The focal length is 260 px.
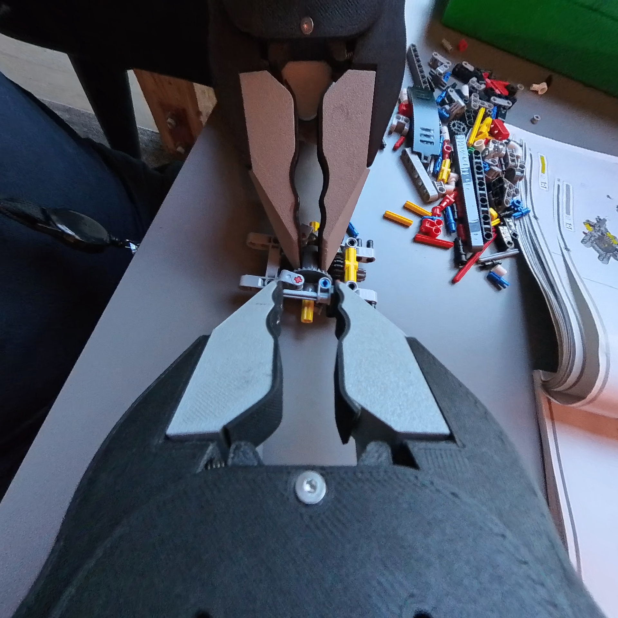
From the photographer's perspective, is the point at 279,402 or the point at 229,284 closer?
the point at 279,402

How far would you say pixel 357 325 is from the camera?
0.100 meters

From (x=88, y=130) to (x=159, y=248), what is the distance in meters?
1.306

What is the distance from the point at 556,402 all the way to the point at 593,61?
397mm

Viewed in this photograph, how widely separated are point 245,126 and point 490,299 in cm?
20.4

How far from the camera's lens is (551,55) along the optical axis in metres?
0.300

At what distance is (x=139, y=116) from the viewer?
106.6 centimetres

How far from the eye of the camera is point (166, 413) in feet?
0.221

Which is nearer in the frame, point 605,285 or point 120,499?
point 120,499

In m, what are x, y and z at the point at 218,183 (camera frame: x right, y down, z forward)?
(-0.069, -0.095, 0.197)

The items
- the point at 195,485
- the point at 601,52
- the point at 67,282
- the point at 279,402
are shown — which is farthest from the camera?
the point at 601,52

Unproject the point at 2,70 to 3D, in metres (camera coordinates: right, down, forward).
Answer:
(-1.234, -0.963, 1.045)

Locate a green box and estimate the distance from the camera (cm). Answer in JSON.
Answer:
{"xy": [535, 33], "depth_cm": 28.9}

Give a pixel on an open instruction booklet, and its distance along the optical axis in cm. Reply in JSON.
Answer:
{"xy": [585, 267], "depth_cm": 19.8}

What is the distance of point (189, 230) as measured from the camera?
0.596ft

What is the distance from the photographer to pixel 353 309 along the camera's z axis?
0.109 m

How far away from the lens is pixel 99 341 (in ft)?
0.496

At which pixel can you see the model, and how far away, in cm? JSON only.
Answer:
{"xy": [257, 279], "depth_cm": 15.9}

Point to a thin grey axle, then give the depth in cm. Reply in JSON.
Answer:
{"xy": [301, 294], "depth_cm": 15.2}

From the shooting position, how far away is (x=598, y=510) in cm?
15.6

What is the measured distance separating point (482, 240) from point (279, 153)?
165mm
